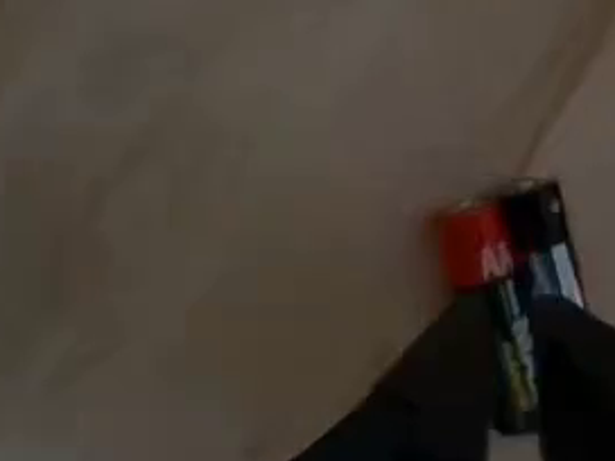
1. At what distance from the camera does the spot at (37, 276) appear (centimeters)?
Approx. 14.7 centimeters
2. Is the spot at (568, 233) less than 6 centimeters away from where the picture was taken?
Nope
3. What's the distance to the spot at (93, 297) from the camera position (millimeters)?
Approx. 149 millimeters
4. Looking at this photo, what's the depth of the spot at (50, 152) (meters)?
Approx. 0.146 meters
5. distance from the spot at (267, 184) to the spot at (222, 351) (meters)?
Approx. 0.035 meters
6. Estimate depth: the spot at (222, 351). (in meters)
Approx. 0.153 meters
